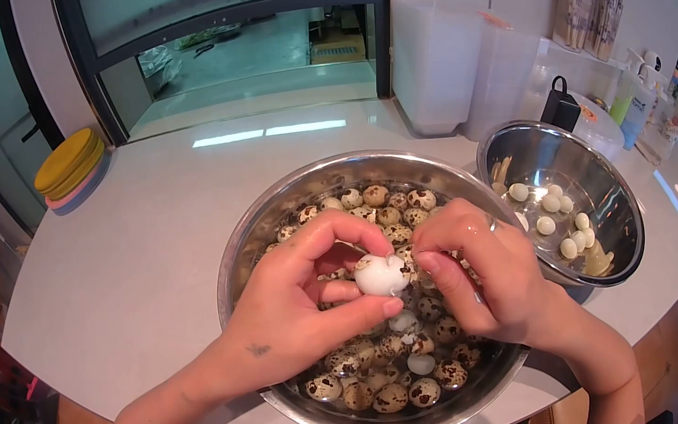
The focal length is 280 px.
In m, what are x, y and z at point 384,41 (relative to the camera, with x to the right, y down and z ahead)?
(0.090, -0.332, 0.478)

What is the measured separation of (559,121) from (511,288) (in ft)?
1.391

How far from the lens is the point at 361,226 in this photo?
141 mm

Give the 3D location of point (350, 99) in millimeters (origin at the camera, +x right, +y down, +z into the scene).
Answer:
(25, -245, 589)

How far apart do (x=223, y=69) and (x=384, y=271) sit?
3.415 feet

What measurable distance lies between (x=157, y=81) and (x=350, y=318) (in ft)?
3.399

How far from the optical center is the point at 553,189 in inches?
13.94

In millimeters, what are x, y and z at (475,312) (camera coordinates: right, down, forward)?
(74, 56, 135)

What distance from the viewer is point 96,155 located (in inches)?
18.51

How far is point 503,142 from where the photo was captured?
31.8 centimetres

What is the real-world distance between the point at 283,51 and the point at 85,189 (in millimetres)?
832

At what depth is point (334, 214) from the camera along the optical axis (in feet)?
0.462

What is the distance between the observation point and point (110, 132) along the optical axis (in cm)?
54.5

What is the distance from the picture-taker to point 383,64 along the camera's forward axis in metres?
0.521

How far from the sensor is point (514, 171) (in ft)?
1.125

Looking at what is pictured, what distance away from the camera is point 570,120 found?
34.6 cm
